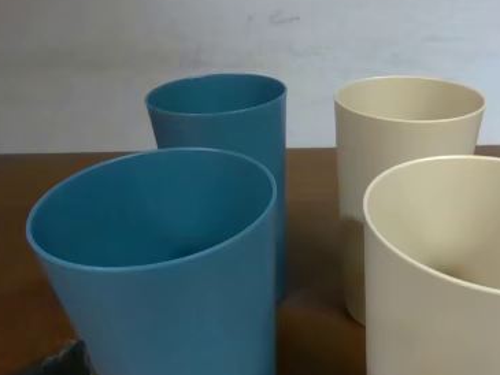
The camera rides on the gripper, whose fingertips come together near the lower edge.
The blue cup seen at (151, 230) sits 20.9 centimetres from the camera.
Lining my fingers up with the blue cup seen at (151, 230) takes a sideways move of 7.5 centimetres left.
